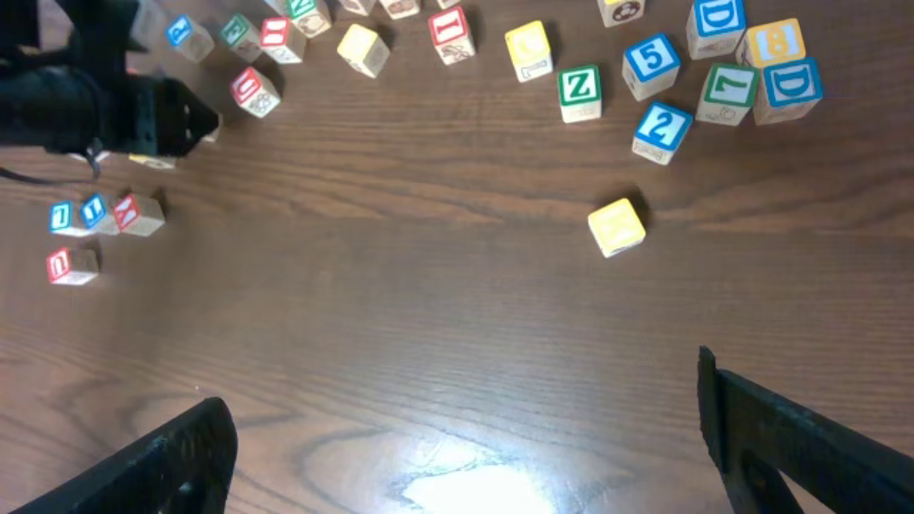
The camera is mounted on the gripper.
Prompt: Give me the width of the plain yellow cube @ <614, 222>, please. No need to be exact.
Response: 31mm

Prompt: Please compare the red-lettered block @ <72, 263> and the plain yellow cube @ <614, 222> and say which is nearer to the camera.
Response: The plain yellow cube

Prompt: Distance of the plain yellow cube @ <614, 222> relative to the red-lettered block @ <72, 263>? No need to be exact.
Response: 538mm

